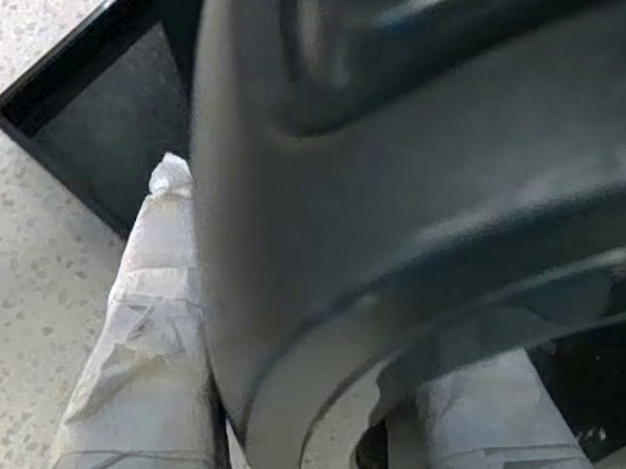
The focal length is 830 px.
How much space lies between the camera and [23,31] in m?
0.31

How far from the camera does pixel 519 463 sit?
8.2cm

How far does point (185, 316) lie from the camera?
0.09 metres

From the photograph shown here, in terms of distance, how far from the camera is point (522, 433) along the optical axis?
85 mm

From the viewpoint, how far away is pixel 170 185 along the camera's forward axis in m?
0.11
